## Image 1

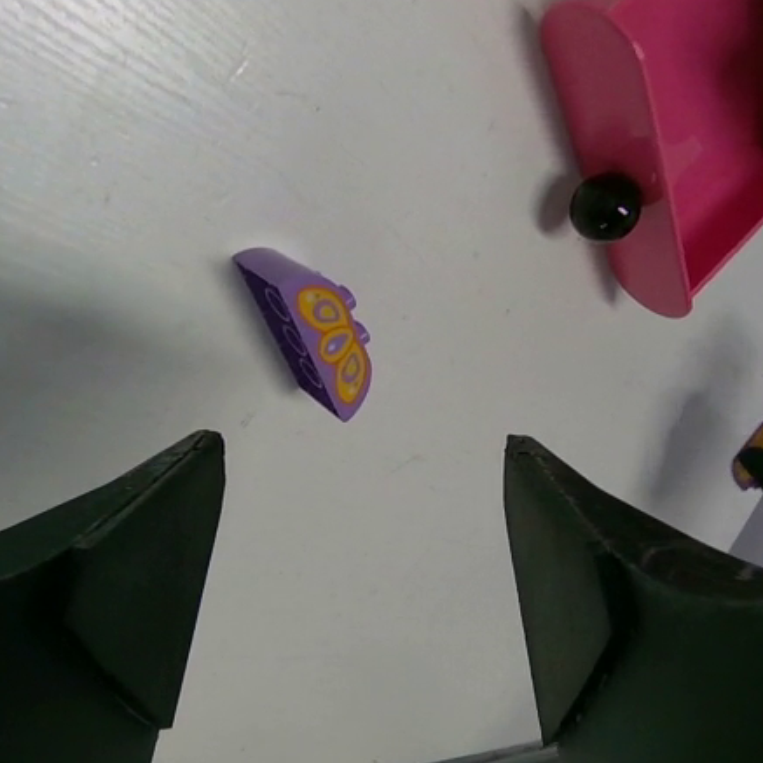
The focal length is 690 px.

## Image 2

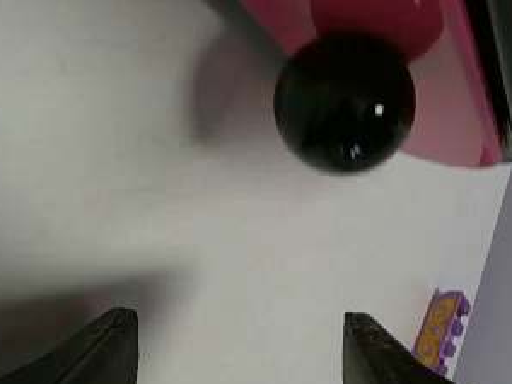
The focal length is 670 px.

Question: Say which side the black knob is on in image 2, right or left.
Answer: right

